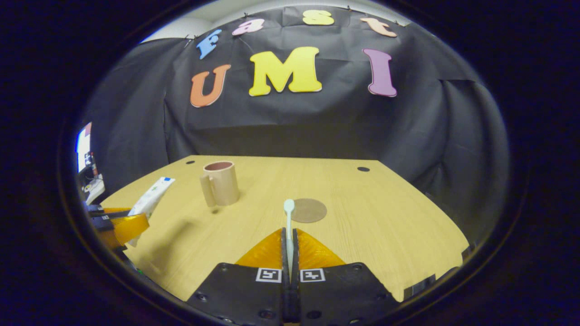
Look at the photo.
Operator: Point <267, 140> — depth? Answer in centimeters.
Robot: Point <267, 140> sits 70.5 cm from the camera.
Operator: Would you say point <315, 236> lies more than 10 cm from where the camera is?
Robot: yes
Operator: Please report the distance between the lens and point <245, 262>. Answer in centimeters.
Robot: In this image, the depth of point <245, 262> is roughly 7.6 cm.
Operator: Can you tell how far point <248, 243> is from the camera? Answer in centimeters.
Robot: Point <248, 243> lies at roughly 20.3 cm from the camera.
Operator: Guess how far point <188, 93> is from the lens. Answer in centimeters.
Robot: Point <188, 93> has a depth from the camera of 70.4 cm.
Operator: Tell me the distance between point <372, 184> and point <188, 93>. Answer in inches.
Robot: Point <372, 184> and point <188, 93> are 47.7 in apart.
